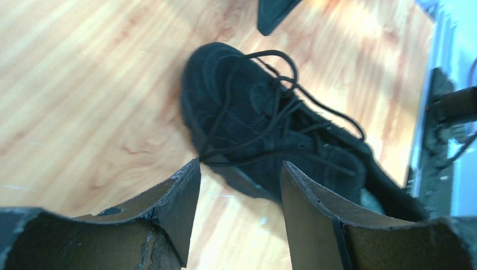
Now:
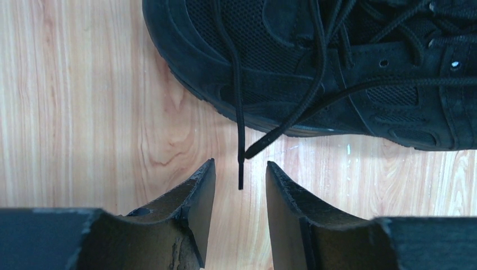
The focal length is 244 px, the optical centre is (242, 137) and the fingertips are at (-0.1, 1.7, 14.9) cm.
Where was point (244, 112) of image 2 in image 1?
[211, 143]
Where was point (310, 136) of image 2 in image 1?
[242, 191]
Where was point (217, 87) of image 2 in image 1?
[205, 116]
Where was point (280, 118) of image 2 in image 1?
[231, 157]
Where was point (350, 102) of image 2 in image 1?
[277, 162]
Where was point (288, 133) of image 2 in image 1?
[229, 178]
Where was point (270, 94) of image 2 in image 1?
[234, 135]
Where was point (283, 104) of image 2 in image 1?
[238, 147]
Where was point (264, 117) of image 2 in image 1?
[221, 153]
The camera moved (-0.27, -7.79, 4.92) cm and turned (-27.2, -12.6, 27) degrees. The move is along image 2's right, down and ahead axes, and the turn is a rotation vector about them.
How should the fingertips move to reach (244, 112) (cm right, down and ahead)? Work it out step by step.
Match in image 1: (211, 143)
Lens distortion: small
With the camera's turn undone = (211, 143) rotated by (27.2, 12.6, -27) degrees = (241, 26)
Disparity in y = 26 − 112 = -86 px
Pixels from centre = 26 − 137 = -111 px
Depth = (focal length × move down − pixels from centre × move ahead) ÷ disparity = (244 × (-7.79) − (-111) × 4.92) ÷ (-86) = (-1900.76 − (-546.12)) ÷ (-86) = -1354.64 ÷ (-86) = 15.8 cm
Right of the camera = (x − centre x) × depth ÷ focal length = (244 − 242) × 15.8 ÷ 244 = 0.1 cm
Down from the camera = (y − centre y) × depth ÷ focal length = (112 − 137) × 15.8 ÷ 244 = -1.6 cm
Offset = (right, down, depth) − fingertips = (0.1, -1.6, 15.8) − (-0.1, 1.7, 14.9) = (0.2, -3.3, 0.9) cm
Between the fingers? no
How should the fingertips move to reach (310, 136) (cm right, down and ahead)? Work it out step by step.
Match in image 1: (242, 191)
Lens distortion: small
With the camera's turn undone = (242, 191) rotated by (27.2, 12.6, -27) degrees = (294, 57)
Disparity in y = 57 − 136 = -79 px
Pixels from centre = 57 − 137 = -80 px
Depth = (focal length × move down − pixels from centre × move ahead) ÷ disparity = (244 × (-7.79) − (-80) × 4.92) ÷ (-79) = (-1900.76 − (-393.6)) ÷ (-79) = -1507.16 ÷ (-79) = 19.1 cm
Right of the camera = (x − centre x) × depth ÷ focal length = (310 − 242) × 19.1 ÷ 244 = 5.3 cm
Down from the camera = (y − centre y) × depth ÷ focal length = (136 − 137) × 19.1 ÷ 244 = -0.1 cm
Offset = (right, down, depth) − fingertips = (5.3, -0.1, 19.1) − (-0.1, 1.7, 14.9) = (5.4, -1.8, 4.2) cm
Between the fingers? no
